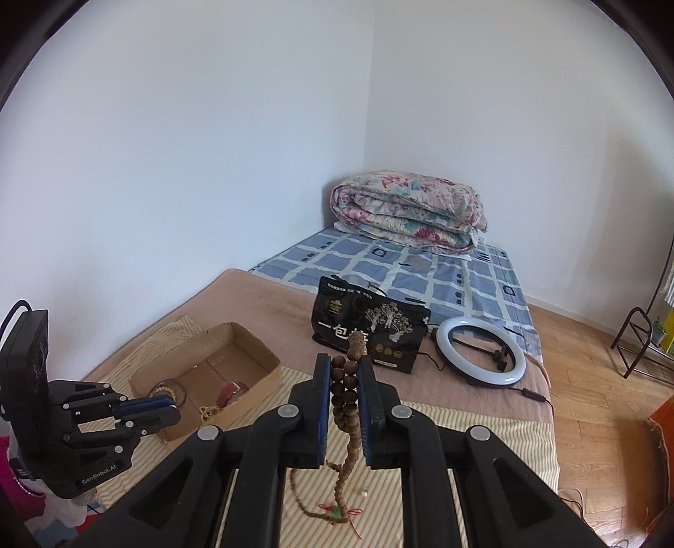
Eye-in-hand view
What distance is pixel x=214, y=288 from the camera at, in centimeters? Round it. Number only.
71
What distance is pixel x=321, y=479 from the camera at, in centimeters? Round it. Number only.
31
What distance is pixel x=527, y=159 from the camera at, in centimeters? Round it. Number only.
107
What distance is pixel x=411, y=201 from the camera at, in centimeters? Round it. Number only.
105
